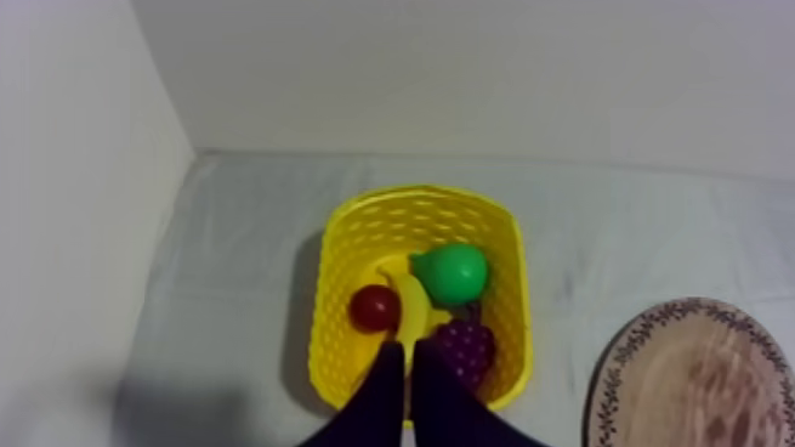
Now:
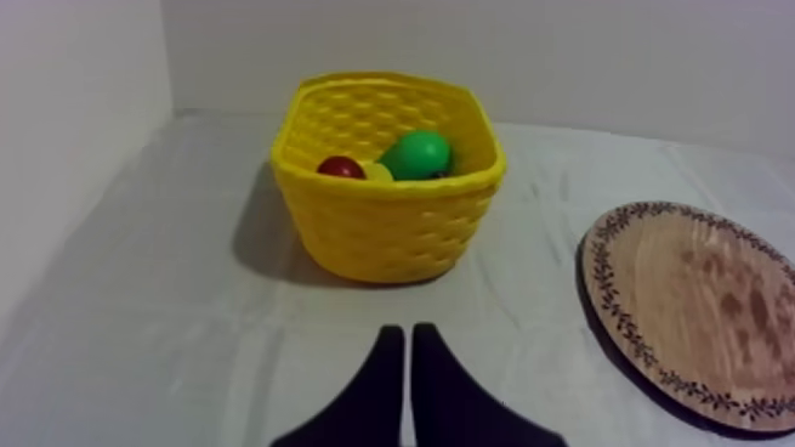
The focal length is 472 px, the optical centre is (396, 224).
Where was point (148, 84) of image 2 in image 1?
[159, 149]
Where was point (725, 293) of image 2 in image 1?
[715, 416]
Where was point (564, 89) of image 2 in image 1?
[617, 129]
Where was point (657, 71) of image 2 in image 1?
[720, 113]
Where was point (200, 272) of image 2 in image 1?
[264, 409]
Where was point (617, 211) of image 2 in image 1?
[642, 320]
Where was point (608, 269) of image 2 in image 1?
[614, 402]
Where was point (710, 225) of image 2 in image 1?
[730, 326]
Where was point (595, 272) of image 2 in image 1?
[601, 409]
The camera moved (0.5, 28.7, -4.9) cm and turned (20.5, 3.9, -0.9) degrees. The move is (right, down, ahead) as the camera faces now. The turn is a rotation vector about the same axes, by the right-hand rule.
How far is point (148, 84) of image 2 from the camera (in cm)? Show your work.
Same point in image 1: (159, 149)
Lens distortion: too large to triangulate
Estimated depth ≈ 56.9 cm
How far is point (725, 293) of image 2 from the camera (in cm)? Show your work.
Same point in image 1: (715, 416)
Lens distortion: too large to triangulate
Estimated depth ≈ 37.5 cm
